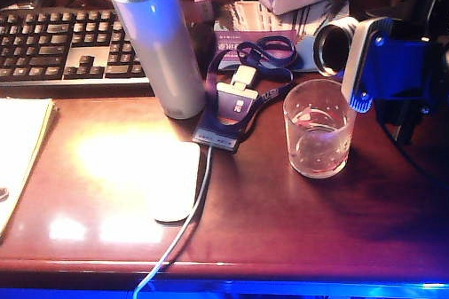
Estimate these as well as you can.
From the camera's view, relative to the keyboard located at (x=41, y=51), the cup is on the right.
Answer: to be horizontally centred in the photo, the white bottle moves right.
Horizontal move in the image needed to bring the lanyard badge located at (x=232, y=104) to the keyboard located at (x=41, y=51): left.
